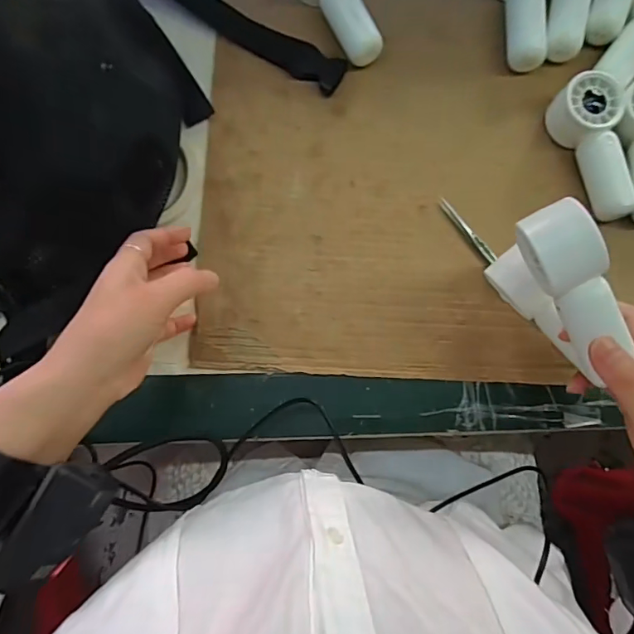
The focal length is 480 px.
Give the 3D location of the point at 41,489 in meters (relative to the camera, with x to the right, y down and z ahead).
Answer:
(-0.142, 0.089, 0.244)

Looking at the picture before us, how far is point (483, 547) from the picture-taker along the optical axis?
0.853 ft

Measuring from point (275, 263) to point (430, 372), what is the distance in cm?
14.9

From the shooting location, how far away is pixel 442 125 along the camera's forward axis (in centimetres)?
40.7

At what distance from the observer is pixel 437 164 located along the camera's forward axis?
1.309 feet

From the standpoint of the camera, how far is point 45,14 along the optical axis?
306mm

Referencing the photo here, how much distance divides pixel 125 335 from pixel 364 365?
0.579ft

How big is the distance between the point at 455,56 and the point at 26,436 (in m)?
0.423

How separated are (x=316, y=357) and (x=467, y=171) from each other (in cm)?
20.0

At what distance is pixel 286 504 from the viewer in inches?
11.10

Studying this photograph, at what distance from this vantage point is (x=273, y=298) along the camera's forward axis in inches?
14.69

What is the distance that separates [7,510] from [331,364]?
216 mm

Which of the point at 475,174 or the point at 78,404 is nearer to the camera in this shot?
the point at 78,404

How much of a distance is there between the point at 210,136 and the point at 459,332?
259 millimetres

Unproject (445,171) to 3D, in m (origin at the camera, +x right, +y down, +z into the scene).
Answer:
(0.107, -0.119, 0.397)

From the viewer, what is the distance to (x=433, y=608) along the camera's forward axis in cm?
21.7

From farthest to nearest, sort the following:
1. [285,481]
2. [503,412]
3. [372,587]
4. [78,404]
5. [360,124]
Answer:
[360,124] → [503,412] → [285,481] → [78,404] → [372,587]

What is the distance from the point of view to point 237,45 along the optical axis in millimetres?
413

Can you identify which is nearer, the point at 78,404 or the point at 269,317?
the point at 78,404

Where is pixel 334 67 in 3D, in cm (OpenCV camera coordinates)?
(1.5, -20.5, 40.2)

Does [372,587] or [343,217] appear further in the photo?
[343,217]

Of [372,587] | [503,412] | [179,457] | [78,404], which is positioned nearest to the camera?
[372,587]

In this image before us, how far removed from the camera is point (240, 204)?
0.387 metres
